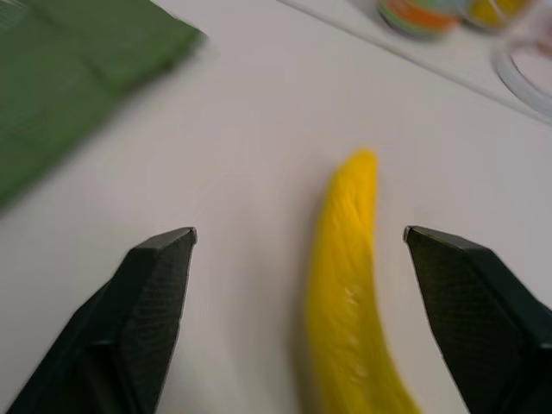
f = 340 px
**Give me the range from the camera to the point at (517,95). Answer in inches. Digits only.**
10.3

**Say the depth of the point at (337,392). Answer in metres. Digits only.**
0.106

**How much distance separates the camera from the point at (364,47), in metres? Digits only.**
0.246

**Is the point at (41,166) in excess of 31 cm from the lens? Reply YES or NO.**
NO

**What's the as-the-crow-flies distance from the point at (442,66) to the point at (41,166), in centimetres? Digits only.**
27.0

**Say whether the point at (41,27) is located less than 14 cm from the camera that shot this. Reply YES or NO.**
NO

